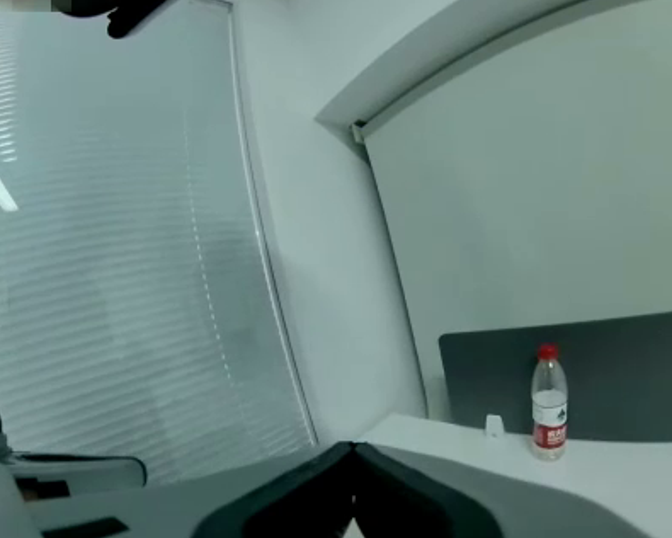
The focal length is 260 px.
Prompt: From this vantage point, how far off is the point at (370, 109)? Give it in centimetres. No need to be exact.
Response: It's roughly 84 cm from the lens.

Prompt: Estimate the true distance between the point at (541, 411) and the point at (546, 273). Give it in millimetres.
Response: 324 mm or so.

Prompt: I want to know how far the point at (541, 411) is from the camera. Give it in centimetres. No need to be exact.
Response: Looks like 31 cm.

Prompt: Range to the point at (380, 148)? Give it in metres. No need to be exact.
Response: Approximately 0.84 m.

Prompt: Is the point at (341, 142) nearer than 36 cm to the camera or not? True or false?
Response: false

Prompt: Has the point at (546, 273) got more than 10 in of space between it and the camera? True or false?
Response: true

